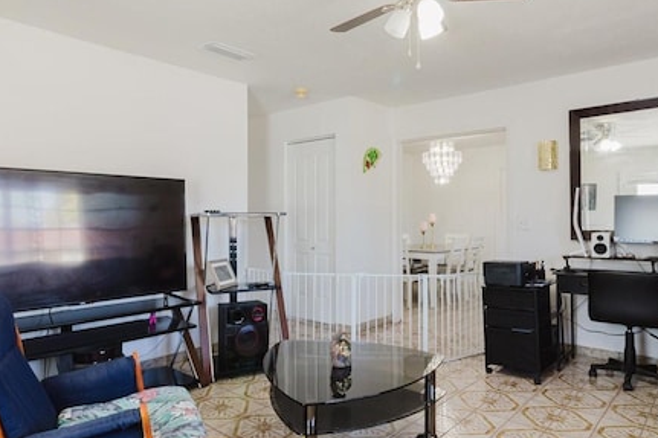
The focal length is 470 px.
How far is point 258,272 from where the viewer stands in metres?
4.58

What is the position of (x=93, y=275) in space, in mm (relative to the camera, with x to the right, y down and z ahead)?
(-1544, 370, 3005)

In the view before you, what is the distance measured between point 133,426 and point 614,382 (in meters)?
3.50

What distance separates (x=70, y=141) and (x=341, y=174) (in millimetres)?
2664

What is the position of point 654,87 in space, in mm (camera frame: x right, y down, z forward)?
(2655, -1075, 3909)

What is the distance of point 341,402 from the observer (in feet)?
6.86

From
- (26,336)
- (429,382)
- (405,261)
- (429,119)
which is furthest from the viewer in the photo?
(405,261)

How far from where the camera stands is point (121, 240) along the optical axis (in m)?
3.14

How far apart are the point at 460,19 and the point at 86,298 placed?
303 centimetres

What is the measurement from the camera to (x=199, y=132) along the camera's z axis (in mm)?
4064

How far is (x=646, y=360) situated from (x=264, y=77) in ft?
13.2

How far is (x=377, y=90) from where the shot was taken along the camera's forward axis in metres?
4.78

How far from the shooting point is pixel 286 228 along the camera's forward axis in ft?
18.5

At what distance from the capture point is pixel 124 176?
10.5ft

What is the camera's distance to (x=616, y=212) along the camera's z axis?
3921 mm

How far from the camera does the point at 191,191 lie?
3991 millimetres

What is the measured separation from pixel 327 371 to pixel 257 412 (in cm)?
73

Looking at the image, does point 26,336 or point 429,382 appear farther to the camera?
point 26,336

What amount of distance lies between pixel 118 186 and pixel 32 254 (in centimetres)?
68

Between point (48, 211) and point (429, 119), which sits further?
point (429, 119)

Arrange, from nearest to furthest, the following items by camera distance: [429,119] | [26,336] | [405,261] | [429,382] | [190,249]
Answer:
[429,382], [26,336], [190,249], [429,119], [405,261]

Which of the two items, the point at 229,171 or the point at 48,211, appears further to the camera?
the point at 229,171

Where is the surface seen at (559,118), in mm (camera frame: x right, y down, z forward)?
(2112, -927, 4362)
